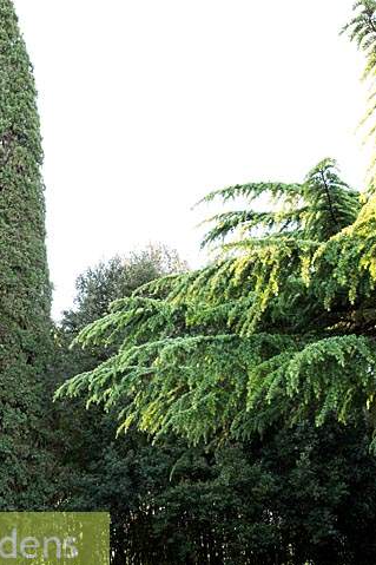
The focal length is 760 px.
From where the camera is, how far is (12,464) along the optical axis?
563 inches

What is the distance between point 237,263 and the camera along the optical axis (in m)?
3.62

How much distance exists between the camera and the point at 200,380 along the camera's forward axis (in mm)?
3616

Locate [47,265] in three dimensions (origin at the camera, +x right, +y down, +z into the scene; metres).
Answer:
(-3.10, -0.36, 16.77)

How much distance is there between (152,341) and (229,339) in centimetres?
55

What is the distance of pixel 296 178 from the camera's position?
436 cm

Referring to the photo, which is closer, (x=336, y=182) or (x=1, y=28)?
(x=336, y=182)

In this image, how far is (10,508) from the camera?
14022 mm

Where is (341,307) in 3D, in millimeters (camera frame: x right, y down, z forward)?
(813, 135, 4116)

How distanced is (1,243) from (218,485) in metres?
6.76

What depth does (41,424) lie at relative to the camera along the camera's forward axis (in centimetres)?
1510

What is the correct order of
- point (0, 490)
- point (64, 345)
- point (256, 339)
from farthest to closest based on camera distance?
1. point (64, 345)
2. point (0, 490)
3. point (256, 339)

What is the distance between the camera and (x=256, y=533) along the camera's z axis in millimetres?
13200

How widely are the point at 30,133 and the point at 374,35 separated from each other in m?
14.4

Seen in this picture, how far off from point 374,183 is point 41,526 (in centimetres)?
1212

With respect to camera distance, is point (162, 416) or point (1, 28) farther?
point (1, 28)

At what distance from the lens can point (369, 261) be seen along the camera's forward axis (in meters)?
3.44

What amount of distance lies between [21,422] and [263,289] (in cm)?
1186

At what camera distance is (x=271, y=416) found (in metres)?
4.55

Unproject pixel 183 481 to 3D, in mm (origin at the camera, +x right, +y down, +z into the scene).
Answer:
(-83, 3698, 13971)

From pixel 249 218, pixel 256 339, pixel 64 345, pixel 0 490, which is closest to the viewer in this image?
pixel 256 339

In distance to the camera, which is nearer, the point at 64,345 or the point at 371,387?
the point at 371,387

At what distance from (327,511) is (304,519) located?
0.48 m
